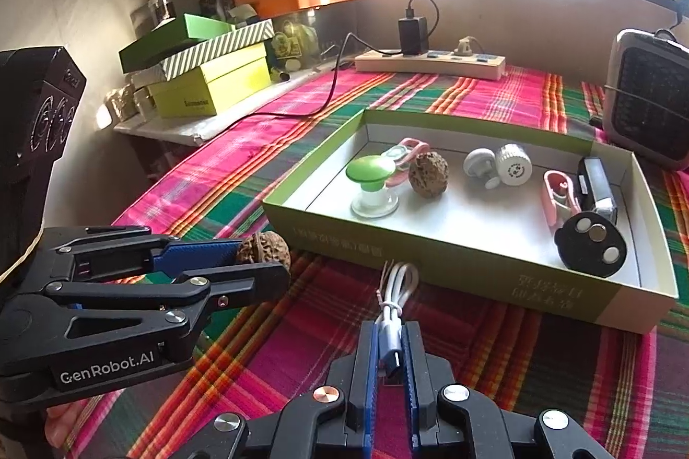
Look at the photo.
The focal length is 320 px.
- Which way, leftward or rightward in the camera's view, must the walnut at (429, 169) be slid to knock into the pink clip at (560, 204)?
A: rightward
B: leftward
- A
- A cursor meant for the walnut was placed on the pink clip by mistake. Which direction, as seen in this photo, corrects it: left or right?
A: left
B: right
- A
- To centre the box at (476, 249) in the frame, would a right or left pan of the camera help?
A: left
B: right
- B
